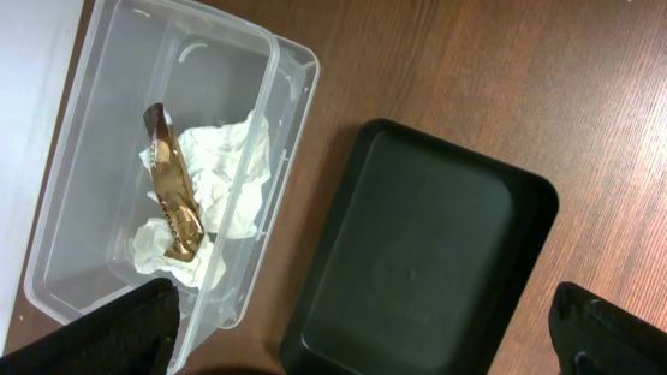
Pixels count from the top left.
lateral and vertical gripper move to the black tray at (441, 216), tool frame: 7.7 cm right, 14.2 cm down
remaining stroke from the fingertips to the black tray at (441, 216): 25.4 cm
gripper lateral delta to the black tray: 7.7 cm right
